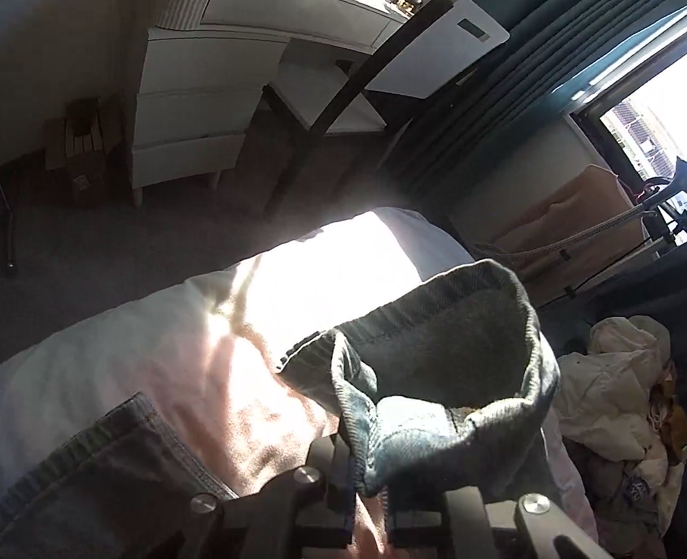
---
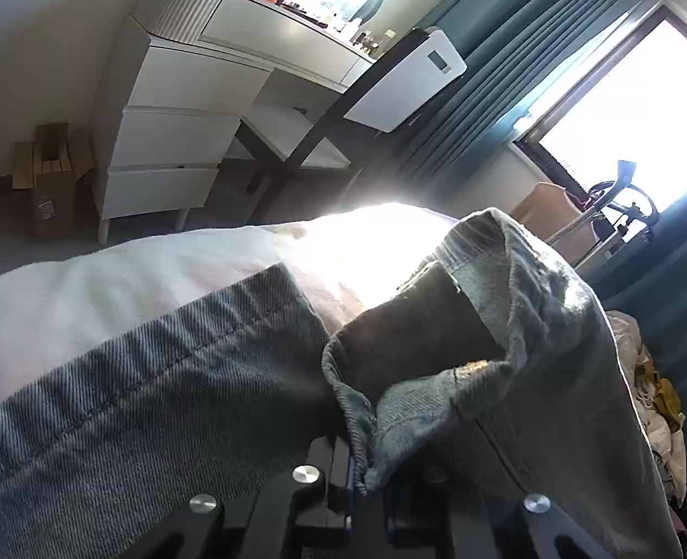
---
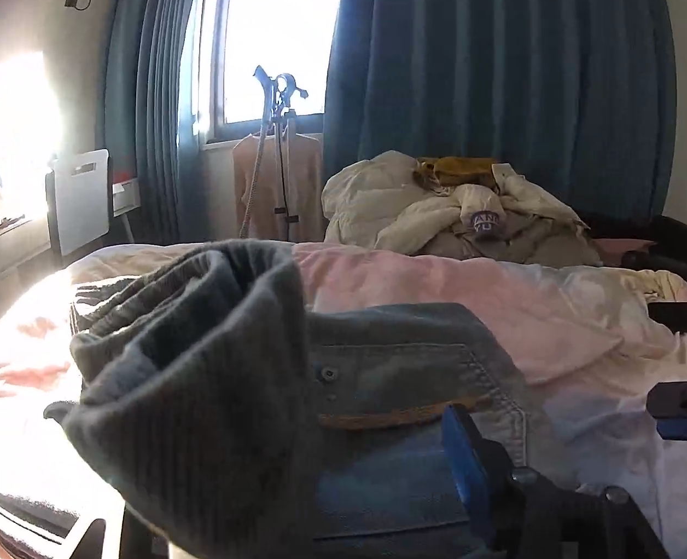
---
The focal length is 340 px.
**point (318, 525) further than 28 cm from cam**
No

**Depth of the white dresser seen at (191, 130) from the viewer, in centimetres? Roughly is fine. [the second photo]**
73

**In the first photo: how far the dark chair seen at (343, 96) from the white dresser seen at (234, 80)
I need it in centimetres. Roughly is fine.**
29

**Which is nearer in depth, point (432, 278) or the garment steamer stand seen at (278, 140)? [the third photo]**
point (432, 278)

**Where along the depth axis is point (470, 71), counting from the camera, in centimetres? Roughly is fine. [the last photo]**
115

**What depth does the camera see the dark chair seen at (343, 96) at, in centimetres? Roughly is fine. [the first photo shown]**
71

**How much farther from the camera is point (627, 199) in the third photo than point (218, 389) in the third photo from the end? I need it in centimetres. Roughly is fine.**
100

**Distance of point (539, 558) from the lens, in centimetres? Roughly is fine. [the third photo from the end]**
4

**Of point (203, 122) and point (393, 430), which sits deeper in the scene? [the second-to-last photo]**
point (203, 122)

